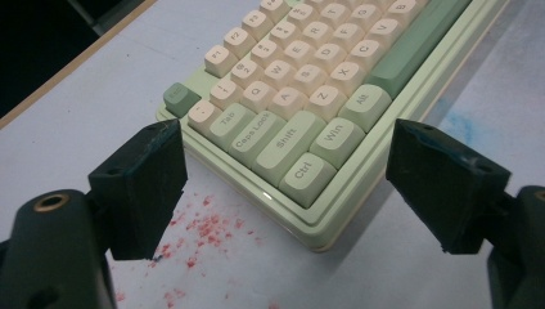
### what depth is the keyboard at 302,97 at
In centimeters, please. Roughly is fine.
around 15 centimeters

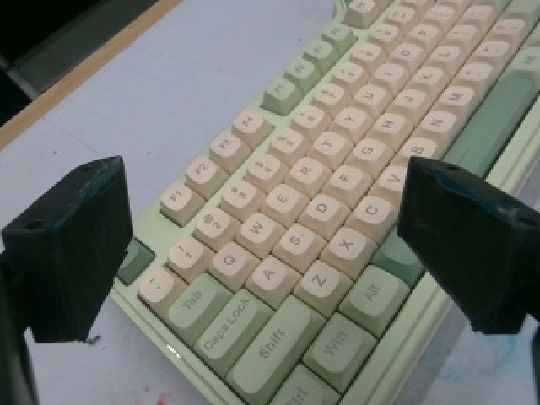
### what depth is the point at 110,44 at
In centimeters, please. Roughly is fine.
around 45 centimeters

